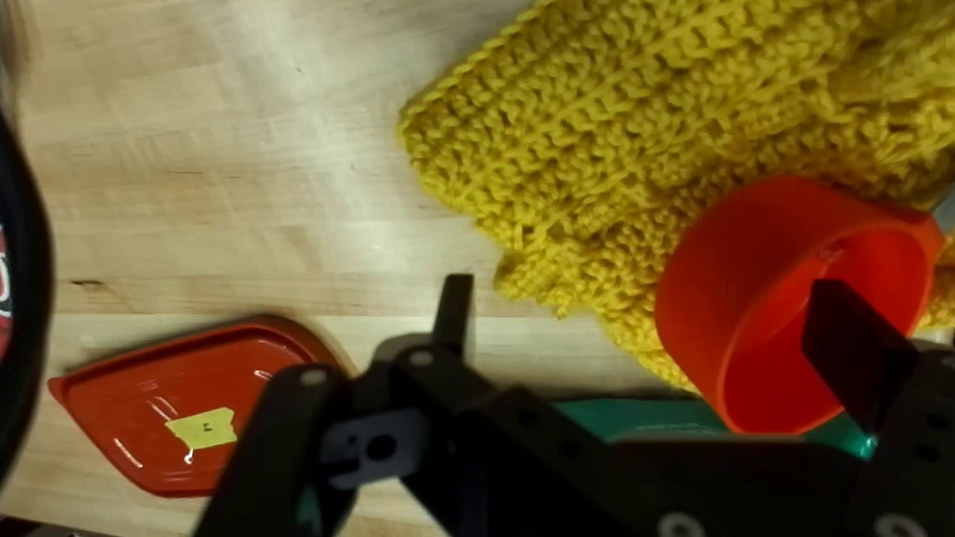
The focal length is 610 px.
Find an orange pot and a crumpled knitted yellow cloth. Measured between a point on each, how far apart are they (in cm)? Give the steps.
Orange pot: pixel (721, 297), depth: about 15.9 cm
Crumpled knitted yellow cloth: pixel (614, 123), depth: about 17.7 cm
Difference across the image: about 5.5 cm
Depth difference = 17.7 - 15.9 = 1.8 cm
Straight-line distance = sqrt(difference across the image^2 + depth difference^2) = sqrt(5.5^2 + 1.8^2) = 5.8 cm
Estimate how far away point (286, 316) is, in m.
0.328
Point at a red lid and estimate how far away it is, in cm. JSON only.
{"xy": [165, 413], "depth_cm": 37.6}
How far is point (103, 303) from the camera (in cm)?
36.8
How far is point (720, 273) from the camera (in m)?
0.163
